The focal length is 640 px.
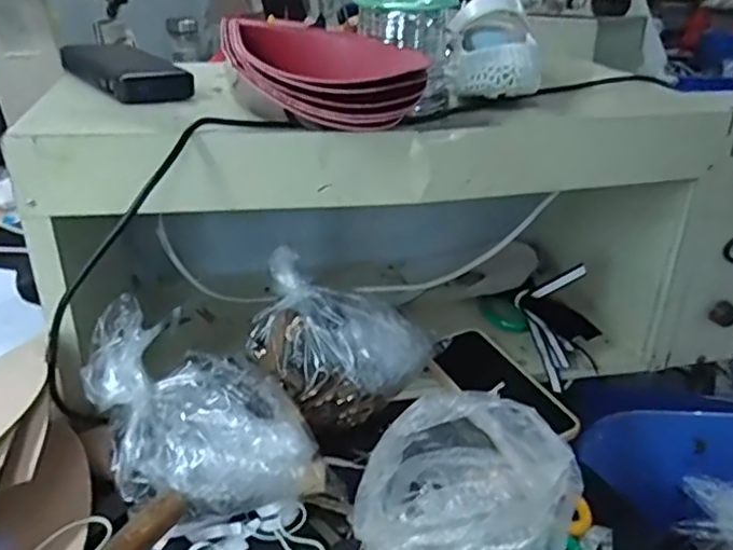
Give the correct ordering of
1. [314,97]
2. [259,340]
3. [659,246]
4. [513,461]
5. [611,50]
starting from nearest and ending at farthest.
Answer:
[513,461], [314,97], [259,340], [659,246], [611,50]

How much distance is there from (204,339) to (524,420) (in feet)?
1.433

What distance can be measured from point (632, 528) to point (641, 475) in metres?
0.134

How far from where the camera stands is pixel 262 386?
50.7 centimetres

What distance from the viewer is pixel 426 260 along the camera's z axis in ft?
2.795

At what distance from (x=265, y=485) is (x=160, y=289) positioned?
1.473 ft

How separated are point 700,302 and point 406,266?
0.354 m

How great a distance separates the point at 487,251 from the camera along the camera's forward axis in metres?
0.836

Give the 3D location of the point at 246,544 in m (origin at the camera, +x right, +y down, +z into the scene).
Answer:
(-0.088, 0.197, 0.472)

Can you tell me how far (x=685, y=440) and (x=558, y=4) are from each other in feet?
3.301

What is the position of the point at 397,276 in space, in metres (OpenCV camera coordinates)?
(0.041, 0.002, 0.854)

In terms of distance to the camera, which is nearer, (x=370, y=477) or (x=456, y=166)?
(x=370, y=477)

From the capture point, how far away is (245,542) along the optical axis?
473 mm

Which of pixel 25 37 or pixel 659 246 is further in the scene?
pixel 25 37

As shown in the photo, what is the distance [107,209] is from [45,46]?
0.713 m

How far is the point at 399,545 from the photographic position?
1.319ft

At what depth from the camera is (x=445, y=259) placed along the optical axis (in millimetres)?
851

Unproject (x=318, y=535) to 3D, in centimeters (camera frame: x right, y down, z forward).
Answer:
(-3.6, 19.5, 48.1)

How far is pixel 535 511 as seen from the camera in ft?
1.335

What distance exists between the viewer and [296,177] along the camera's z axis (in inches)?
19.92

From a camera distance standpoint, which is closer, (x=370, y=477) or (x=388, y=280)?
(x=370, y=477)

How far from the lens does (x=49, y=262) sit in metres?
0.494

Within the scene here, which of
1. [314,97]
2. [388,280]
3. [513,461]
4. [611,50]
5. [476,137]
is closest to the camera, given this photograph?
[513,461]
